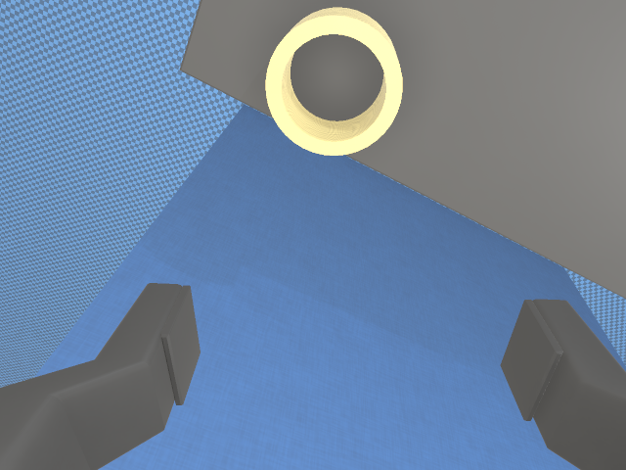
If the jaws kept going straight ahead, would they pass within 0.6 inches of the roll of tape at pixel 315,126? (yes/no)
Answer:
no
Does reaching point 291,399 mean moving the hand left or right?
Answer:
left
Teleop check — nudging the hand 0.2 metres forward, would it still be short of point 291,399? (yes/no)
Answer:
yes
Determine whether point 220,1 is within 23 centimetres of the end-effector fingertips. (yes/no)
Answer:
no
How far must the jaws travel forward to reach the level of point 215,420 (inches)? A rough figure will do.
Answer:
8 inches
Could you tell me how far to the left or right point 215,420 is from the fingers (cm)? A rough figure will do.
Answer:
12 centimetres to the left
